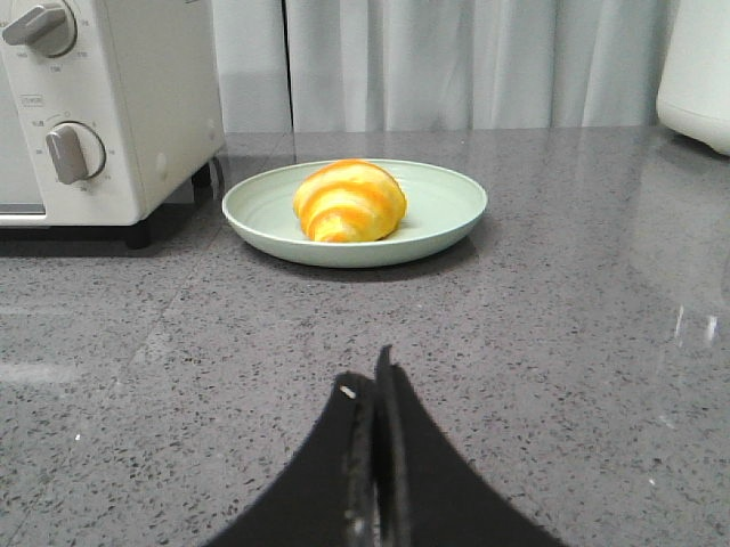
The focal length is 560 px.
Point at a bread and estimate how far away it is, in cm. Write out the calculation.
Location: (348, 202)
Opposite edges: (293, 201), (405, 201)
Apparent size = 405 - 293 = 112 px
Physical size ≈ 8.1 cm
Distance from the camera = focal length × physical size / apparent size = 560 × 8.1 / 112 = 40.5 cm
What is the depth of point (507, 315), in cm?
31.5
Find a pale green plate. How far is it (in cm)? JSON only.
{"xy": [447, 202], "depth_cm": 45.3}
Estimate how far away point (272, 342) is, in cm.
29.5
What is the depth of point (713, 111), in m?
0.550
